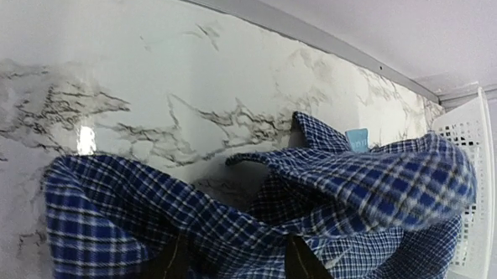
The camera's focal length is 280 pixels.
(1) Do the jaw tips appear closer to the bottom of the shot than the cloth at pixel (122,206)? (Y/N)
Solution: Y
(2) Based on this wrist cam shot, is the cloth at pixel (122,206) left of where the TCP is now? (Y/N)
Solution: Y
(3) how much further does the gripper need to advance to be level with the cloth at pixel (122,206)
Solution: 0.018 meters
